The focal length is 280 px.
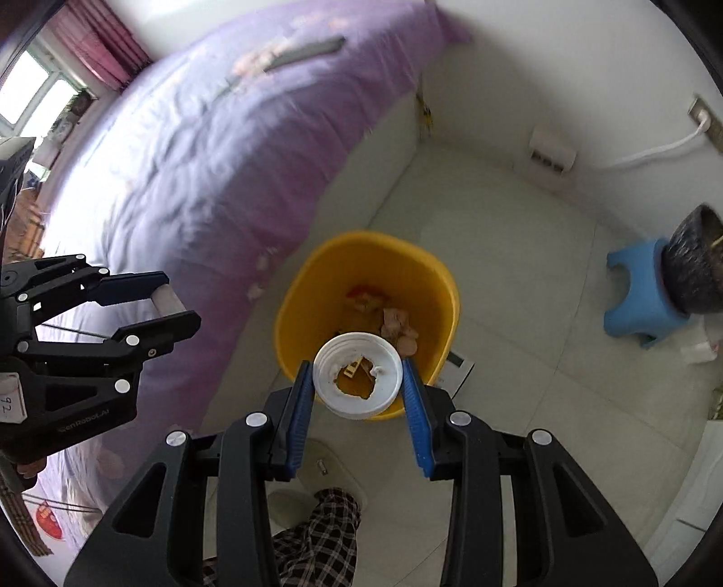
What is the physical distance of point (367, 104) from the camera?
1.262 ft

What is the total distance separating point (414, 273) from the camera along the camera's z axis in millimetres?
384

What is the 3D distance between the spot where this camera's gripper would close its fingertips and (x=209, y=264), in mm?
272

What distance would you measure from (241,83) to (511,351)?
86.7 cm

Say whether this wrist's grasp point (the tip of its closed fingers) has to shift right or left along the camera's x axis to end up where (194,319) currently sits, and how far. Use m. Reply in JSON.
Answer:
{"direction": "left", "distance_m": 0.096}

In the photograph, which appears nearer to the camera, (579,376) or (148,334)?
(148,334)

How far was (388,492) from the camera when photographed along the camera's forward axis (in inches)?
23.23

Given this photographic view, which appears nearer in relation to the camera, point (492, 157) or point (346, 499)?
point (346, 499)

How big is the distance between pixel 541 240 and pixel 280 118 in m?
0.74

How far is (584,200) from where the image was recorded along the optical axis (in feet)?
2.10

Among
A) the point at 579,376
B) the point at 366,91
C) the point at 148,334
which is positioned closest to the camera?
the point at 148,334

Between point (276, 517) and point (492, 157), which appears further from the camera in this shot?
point (492, 157)

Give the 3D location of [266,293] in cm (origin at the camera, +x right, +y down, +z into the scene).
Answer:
(-17.2, -0.7, 49.1)

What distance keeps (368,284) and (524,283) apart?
1.517ft

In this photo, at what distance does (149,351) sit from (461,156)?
95.7cm

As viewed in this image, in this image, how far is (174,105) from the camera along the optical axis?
475mm

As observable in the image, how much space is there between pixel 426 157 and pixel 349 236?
635 millimetres

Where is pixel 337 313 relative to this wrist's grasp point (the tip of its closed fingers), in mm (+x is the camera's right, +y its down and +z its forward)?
(-44, -7, 391)

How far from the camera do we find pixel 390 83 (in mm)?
390

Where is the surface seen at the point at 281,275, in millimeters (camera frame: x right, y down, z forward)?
(-151, -41, 514)

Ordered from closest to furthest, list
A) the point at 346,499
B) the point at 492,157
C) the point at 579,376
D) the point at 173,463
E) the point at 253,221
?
1. the point at 173,463
2. the point at 253,221
3. the point at 346,499
4. the point at 579,376
5. the point at 492,157

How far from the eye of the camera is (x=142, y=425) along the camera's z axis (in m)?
0.28

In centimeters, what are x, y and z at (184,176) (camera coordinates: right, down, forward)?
(-25.8, -17.8, 32.0)

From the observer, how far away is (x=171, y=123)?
433mm

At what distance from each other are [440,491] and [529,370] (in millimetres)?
388

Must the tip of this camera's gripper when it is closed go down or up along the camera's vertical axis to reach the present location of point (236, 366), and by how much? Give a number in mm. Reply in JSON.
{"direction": "down", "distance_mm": 99}

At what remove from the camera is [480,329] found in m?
0.66
